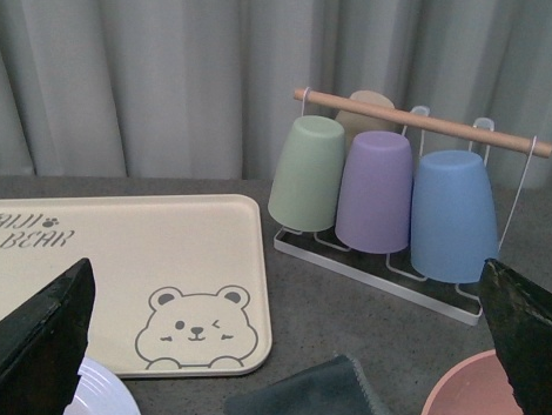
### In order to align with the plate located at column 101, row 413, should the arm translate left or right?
Left

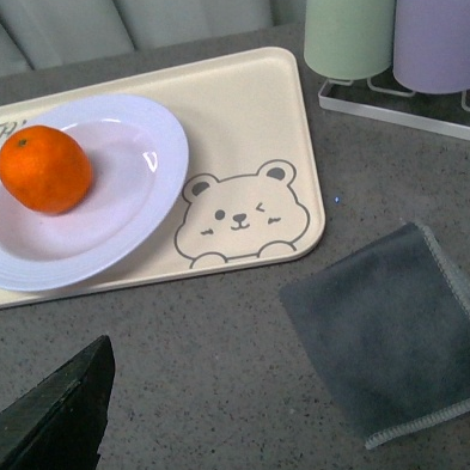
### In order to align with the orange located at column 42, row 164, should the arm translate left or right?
Left

